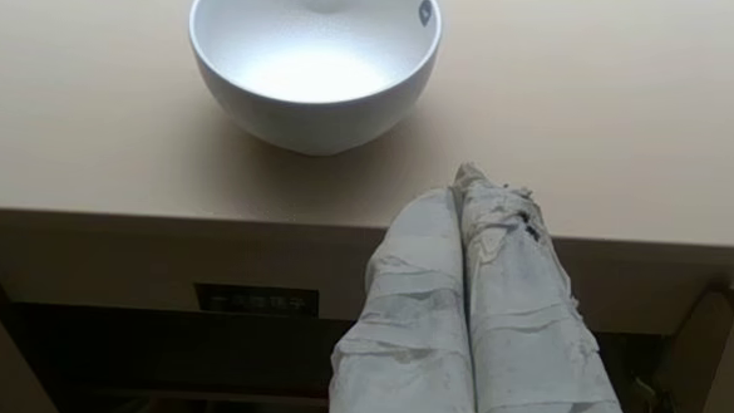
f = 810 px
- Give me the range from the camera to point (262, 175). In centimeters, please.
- Point (262, 175) sits about 40.4 cm away.
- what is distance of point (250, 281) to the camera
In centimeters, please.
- The camera is 44.8 cm from point (250, 281).
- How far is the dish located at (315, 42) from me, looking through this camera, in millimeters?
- Looks like 430 mm.
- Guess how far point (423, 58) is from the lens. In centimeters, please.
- Its depth is about 37.2 cm.
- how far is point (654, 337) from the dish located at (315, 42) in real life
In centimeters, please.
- I'd say 28.3 cm.
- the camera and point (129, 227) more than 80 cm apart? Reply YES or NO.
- NO
